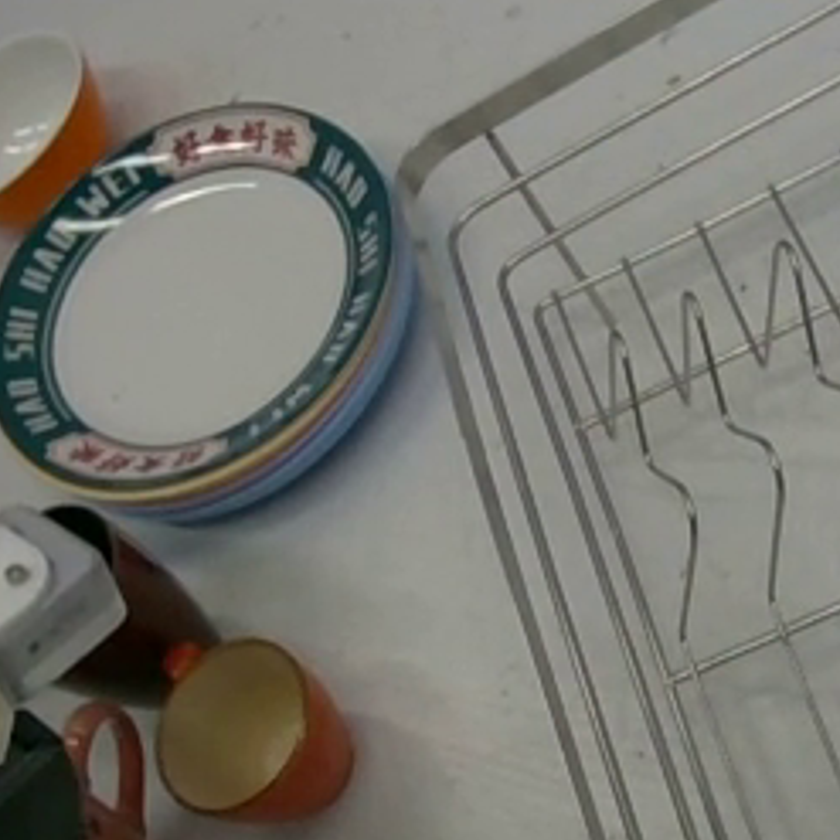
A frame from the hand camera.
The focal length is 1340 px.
Left or right: in which direction does the orange mug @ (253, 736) need to move to be horizontally centred, with the camera kept still? Return JSON.
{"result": "right"}
Quick check: is the orange mug narrow enough for fingers that open to 20 cm? Return JSON.
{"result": true}
